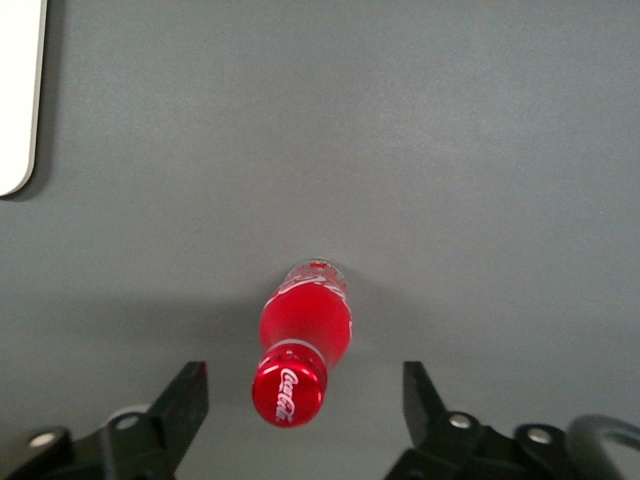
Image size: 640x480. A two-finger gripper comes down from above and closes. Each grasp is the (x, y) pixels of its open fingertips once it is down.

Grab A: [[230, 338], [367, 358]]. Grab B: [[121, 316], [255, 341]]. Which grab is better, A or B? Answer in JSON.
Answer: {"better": "A", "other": "finger_hits_object"}

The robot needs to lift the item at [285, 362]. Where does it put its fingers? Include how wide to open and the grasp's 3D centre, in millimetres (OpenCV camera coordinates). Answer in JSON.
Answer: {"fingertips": [[244, 332], [355, 361]], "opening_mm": 48, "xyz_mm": [-11, 45, 162]}

